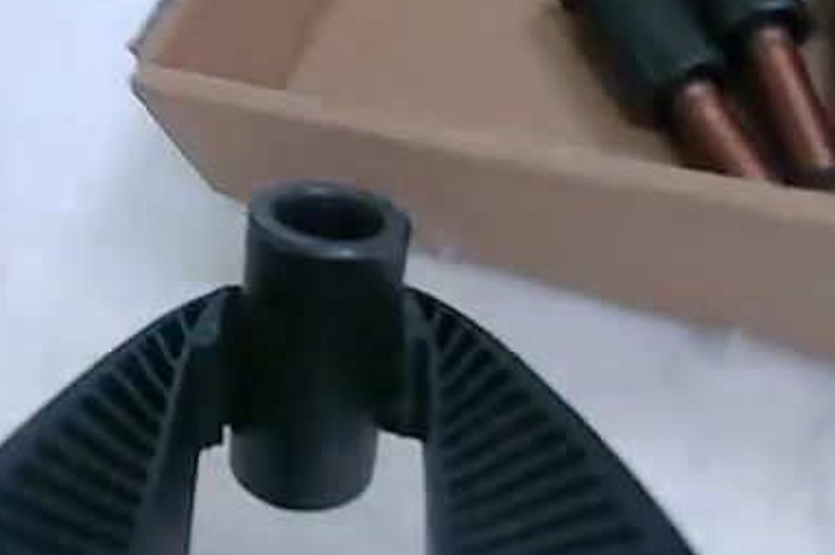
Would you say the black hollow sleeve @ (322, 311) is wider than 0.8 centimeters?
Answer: yep
